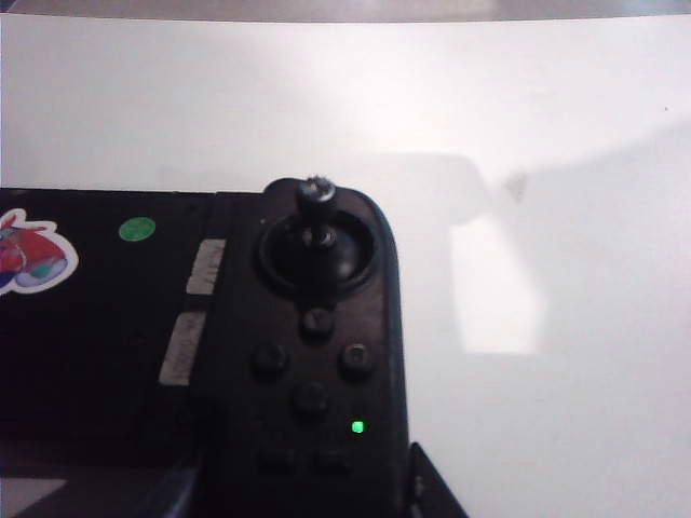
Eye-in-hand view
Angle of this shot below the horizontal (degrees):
56
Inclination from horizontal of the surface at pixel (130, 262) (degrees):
6
